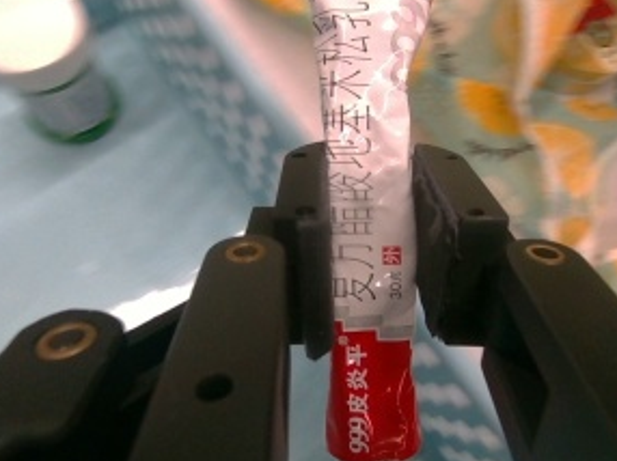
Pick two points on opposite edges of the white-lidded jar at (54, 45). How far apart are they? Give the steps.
Actual size: about 3.7 cm
Edges: (14, 88), (85, 13)
Size in the image = sqrt((85 - 14)^2 + (88 - 13)^2) = 103 px
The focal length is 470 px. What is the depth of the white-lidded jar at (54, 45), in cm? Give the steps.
Distance from the camera = focal length * actual size / size in the image = 470 * 3.7 / 103 = 16.9 cm
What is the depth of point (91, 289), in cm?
19.4
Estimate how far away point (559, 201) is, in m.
0.239
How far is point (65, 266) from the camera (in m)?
0.195
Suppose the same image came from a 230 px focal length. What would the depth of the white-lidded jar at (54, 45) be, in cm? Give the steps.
Distance from the camera = focal length * actual size / size in the image = 230 * 3.7 / 103 = 8.3 cm
